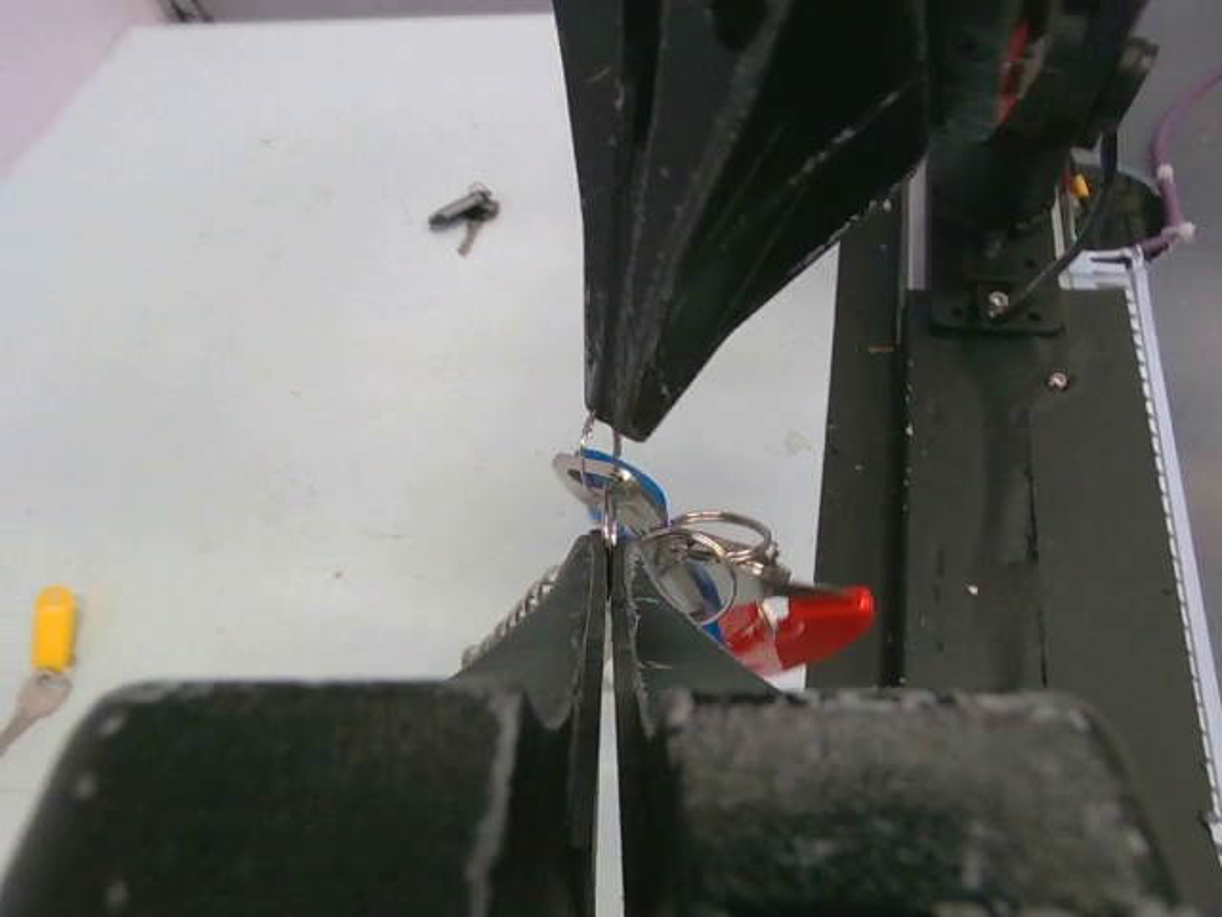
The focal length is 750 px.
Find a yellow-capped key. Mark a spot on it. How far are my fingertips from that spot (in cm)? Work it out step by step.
Where the fingertips would meet: at (608, 552), depth ~ 14.9 cm
Yellow-capped key: at (58, 602), depth ~ 39.7 cm
Ahead = object depth - fingertip depth = 39.7 - 14.9 = 24.8 cm
Right of the fingertips ~ -29.9 cm
Down from the fingertips ~ 5.7 cm
Distance = sqrt(ahead**2 + right**2 + down**2) = sqrt(24.8**2 + (-29.9)**2 + 5.7**2) = 39.3 cm
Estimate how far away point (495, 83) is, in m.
0.605
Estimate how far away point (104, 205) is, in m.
0.596
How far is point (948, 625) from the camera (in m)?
0.341
